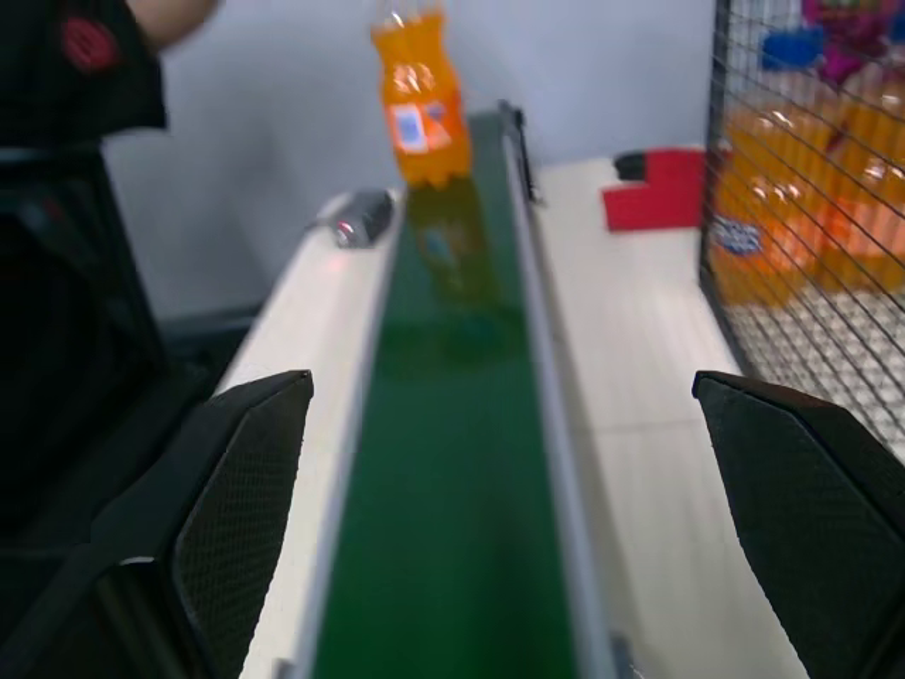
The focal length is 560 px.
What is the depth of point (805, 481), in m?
0.071
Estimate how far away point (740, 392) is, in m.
0.088
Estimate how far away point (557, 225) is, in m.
0.497
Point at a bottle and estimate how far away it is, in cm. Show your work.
Location: (419, 98)
Opposite edges: (385, 106), (460, 93)
Apparent size = √((460 − 385)² + (106 − 93)²) = 76 px
True size ≈ 6.3 cm
Depth = focal length × true size ÷ apparent size = 560 × 6.3 ÷ 76 = 46.4 cm
